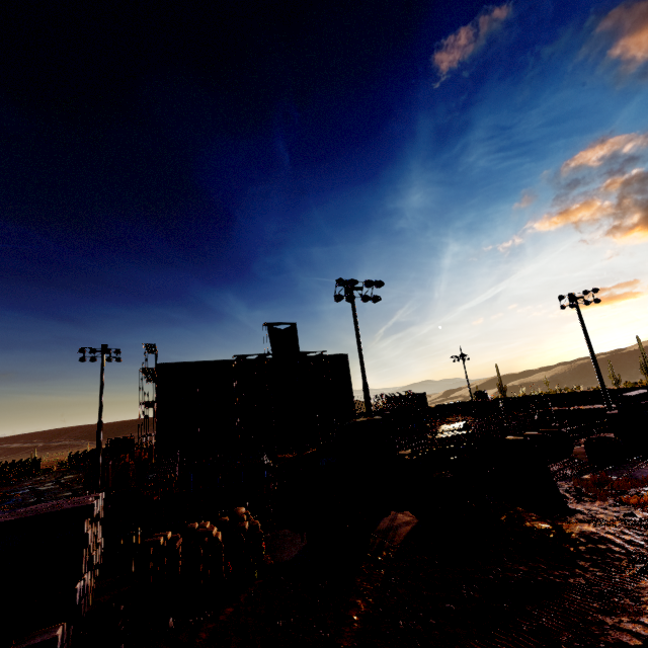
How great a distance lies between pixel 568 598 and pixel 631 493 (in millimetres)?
9147

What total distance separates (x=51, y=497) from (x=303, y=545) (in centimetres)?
2953

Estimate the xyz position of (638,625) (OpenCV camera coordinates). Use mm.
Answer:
(6136, 5880, 6324)

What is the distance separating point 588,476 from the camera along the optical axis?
16094mm

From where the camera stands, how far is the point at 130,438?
31.2 m

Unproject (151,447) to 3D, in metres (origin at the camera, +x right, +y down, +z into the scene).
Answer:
(-30.04, 21.40, 56.38)

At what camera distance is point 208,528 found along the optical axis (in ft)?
34.7

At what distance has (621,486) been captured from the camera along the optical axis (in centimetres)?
1396

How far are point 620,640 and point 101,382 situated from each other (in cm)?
2821

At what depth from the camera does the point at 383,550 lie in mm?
10977

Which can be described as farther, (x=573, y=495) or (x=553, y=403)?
(x=553, y=403)

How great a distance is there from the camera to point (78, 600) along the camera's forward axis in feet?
28.2

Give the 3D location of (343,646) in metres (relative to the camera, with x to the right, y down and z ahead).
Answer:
(0.42, 6.82, 6.85)

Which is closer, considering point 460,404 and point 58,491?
point 58,491

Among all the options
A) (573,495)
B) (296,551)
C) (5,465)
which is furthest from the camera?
(5,465)

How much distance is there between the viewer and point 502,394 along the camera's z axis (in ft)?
235

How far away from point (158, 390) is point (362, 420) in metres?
31.1

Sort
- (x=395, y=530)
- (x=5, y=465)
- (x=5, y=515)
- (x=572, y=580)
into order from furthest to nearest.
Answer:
(x=5, y=465)
(x=395, y=530)
(x=5, y=515)
(x=572, y=580)

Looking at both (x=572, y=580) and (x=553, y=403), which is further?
(x=553, y=403)

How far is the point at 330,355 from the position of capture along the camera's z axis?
148 feet

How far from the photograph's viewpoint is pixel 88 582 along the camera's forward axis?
934 cm

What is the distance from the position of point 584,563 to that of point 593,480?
8466 millimetres

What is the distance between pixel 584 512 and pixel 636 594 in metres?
5.17
